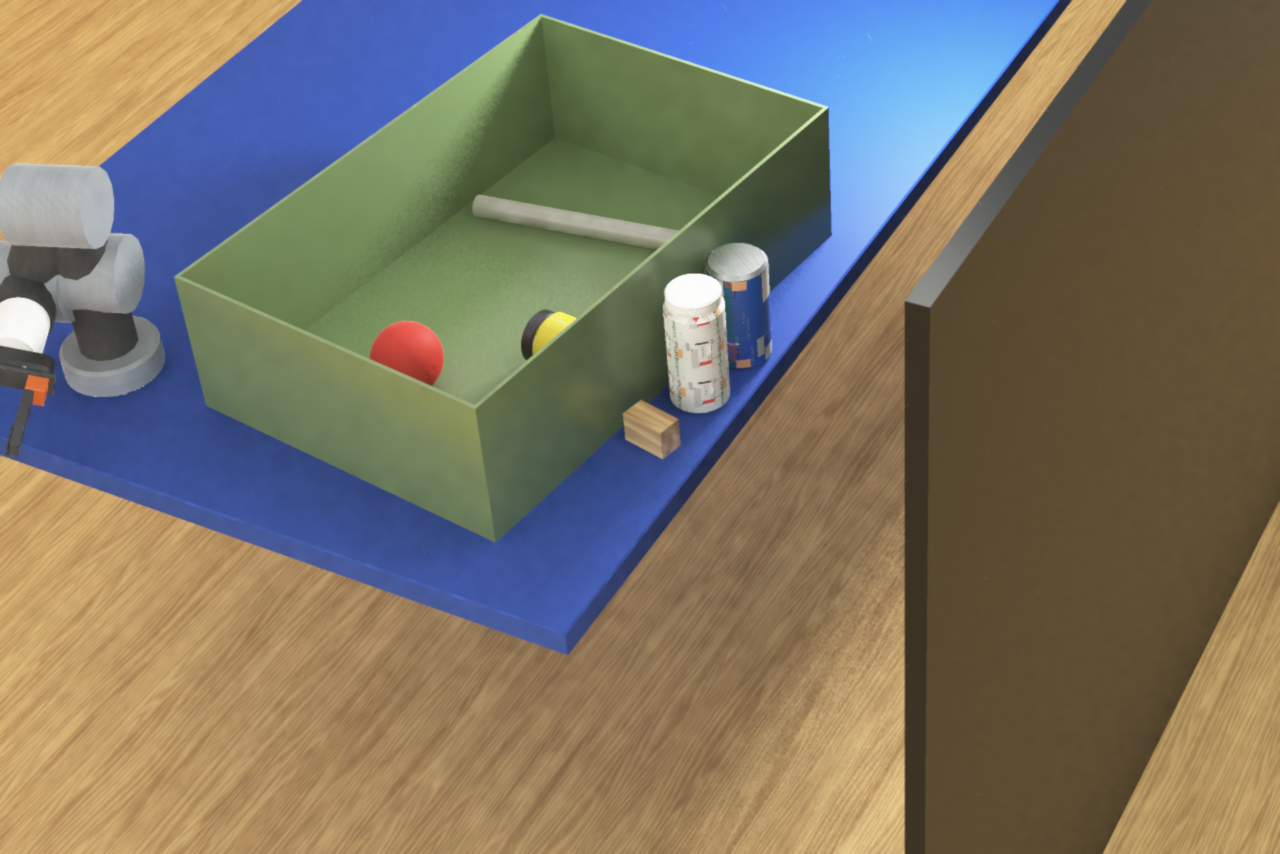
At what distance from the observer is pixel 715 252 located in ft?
7.908

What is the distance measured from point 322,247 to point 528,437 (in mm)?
417

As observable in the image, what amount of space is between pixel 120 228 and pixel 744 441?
3.541 feet

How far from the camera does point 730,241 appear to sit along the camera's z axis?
2.446 meters

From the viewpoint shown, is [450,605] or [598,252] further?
[598,252]

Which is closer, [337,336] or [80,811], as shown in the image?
[337,336]

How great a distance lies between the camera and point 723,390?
2392 millimetres

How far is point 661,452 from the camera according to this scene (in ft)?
7.702

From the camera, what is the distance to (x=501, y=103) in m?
2.707

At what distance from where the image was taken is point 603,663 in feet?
10.259

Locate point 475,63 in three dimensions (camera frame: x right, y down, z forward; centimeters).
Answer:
(-18.7, -41.2, 264.2)

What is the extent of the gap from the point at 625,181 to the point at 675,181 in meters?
0.059

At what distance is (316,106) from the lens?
291.9 centimetres

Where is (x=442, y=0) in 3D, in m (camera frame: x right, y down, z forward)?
(-0.263, -0.568, 3.101)

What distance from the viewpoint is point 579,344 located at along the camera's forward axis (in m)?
2.275

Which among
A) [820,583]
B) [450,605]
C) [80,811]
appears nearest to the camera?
[450,605]

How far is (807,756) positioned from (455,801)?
0.452 meters
